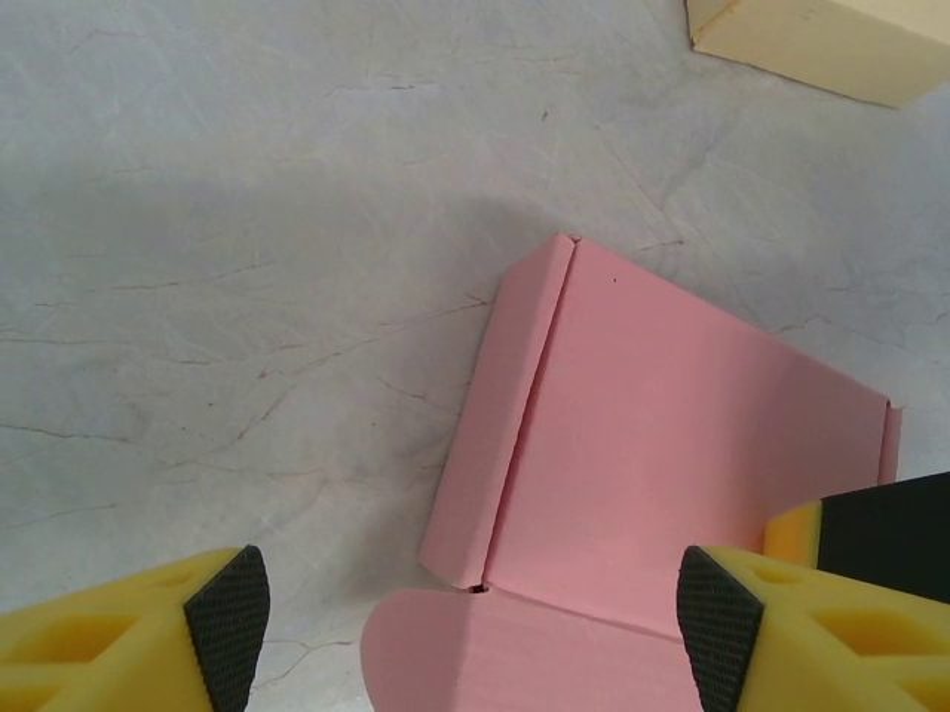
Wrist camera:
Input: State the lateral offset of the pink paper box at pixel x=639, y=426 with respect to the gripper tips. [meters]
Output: right 0.049 m
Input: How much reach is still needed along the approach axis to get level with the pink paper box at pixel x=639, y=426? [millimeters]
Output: 74 mm
